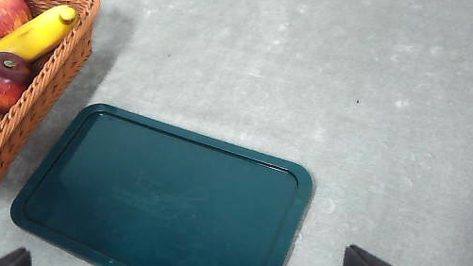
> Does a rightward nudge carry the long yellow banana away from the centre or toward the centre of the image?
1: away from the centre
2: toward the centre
2
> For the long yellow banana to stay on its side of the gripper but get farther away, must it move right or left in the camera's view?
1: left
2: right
1
